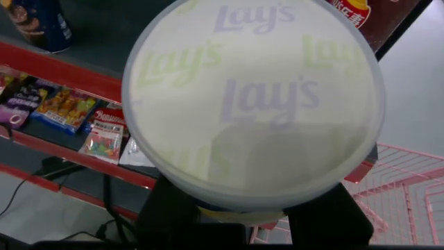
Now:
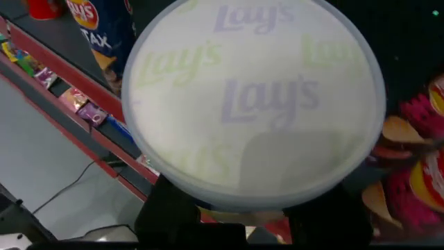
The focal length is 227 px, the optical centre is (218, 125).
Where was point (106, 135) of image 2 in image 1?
[35, 135]
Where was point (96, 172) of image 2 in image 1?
[31, 191]
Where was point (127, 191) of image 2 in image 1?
[77, 201]
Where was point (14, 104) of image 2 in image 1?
out of view
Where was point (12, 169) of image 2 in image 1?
out of view
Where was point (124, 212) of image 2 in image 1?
[77, 224]
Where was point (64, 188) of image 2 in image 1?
out of view
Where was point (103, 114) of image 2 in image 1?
[23, 114]
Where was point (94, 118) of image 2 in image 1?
[12, 119]
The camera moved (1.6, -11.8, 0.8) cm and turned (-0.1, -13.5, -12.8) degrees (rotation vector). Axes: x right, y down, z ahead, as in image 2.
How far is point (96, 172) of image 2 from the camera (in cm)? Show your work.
Same point in image 1: (31, 191)
Lens distortion: small
With the camera's turn undone = (31, 191) rotated by (0.1, 13.5, 12.8) degrees = (99, 150)
Shift in y = 150 - 172 = -22 px
Pixels from centre = 150 - 125 = 25 px
Depth = (focal length * move down - pixels from centre * move ahead) / shift = (227 * (-11.8) - 25 * 0.8) / (-22) = (-2678.6 - 20) / (-22) = -2698.6 / (-22) = 122.7 cm
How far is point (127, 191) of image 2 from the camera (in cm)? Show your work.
Same point in image 1: (77, 201)
Lens distortion: small
With the camera's turn undone = (77, 201) rotated by (0.1, 13.5, 12.8) degrees = (131, 168)
Shift in y = 168 - 191 = -23 px
Pixels from centre = 168 - 125 = 43 px
Depth = (focal length * move down - pixels from centre * move ahead) / shift = (227 * (-11.8) - 43 * 0.8) / (-23) = (-2678.6 - 34.4) / (-23) = -2713 / (-23) = 118.0 cm
